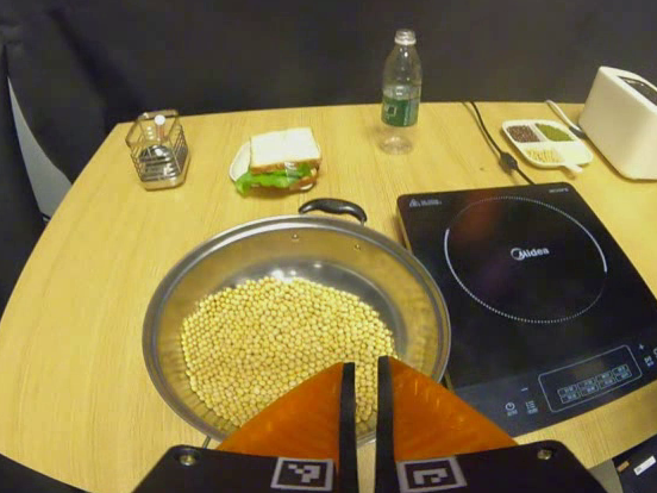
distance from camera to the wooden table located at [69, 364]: 317 mm
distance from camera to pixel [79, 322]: 358 mm
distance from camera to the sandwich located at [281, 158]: 497 mm
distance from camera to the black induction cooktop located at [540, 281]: 332 mm
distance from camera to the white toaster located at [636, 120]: 404 mm
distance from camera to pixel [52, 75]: 598 mm
